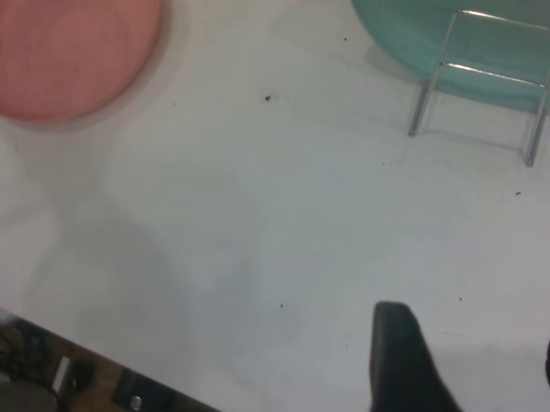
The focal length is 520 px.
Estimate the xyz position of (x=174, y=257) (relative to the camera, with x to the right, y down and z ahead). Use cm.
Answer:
(-7.8, 3.9, 42.6)

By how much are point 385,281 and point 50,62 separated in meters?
0.375

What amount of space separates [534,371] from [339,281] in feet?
0.456

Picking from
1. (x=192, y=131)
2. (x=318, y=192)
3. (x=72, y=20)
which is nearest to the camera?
(x=318, y=192)

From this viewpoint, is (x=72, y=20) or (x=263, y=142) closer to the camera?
(x=263, y=142)

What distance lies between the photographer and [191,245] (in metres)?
0.425

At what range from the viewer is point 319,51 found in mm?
450

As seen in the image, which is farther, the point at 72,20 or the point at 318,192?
the point at 72,20

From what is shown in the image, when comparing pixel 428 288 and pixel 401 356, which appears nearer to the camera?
pixel 401 356

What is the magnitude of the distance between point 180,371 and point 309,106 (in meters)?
0.235

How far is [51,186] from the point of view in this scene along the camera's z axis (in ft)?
1.552

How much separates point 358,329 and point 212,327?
0.111m

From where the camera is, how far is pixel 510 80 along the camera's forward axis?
38.4 centimetres

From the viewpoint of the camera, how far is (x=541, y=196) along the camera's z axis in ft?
1.226

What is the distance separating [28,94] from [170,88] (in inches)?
5.55

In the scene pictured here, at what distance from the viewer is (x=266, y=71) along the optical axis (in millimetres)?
456

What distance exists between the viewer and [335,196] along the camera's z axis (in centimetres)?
40.9

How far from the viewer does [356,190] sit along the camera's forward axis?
1.333 ft

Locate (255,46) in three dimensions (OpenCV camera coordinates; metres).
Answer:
(-0.013, -0.145, 0.465)

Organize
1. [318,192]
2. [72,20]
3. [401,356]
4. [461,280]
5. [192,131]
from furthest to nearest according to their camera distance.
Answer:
[72,20]
[192,131]
[318,192]
[461,280]
[401,356]

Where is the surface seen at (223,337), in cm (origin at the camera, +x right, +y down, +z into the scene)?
(-3.5, 9.7, 39.7)

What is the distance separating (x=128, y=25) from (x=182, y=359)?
0.312 m

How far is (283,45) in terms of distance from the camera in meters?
0.460
